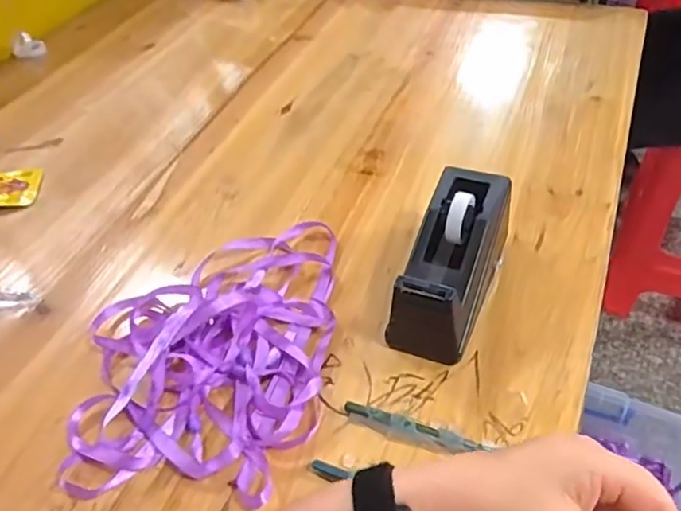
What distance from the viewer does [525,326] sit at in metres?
0.459

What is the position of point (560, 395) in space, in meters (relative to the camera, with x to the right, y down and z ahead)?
(0.155, 0.099, 0.414)

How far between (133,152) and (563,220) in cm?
47.1

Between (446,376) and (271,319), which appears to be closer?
(446,376)

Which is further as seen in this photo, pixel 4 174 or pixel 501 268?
pixel 4 174

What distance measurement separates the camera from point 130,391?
44.7cm

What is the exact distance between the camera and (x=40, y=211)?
648mm

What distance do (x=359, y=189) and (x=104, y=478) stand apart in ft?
1.100

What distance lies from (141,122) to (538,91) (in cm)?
47.5

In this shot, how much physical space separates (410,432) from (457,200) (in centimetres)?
17.5

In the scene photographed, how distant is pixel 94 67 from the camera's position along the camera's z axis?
0.839 meters

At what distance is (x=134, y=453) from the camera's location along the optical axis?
0.423 meters

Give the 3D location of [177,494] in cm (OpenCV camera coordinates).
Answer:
(-10.6, 15.7, 40.2)

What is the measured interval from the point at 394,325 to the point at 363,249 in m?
0.112

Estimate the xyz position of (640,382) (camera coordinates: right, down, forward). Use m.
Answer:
(0.623, 0.263, 1.206)

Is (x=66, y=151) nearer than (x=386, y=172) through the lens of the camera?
No

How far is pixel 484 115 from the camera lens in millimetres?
669

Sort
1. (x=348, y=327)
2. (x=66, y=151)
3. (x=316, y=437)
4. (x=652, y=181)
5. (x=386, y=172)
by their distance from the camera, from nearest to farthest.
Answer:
(x=316, y=437) → (x=348, y=327) → (x=386, y=172) → (x=66, y=151) → (x=652, y=181)

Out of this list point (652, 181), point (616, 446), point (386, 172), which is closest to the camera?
point (386, 172)

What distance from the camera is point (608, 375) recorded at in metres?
1.222

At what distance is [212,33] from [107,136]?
24.9cm

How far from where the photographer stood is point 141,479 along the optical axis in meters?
0.412

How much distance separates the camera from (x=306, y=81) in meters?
0.760
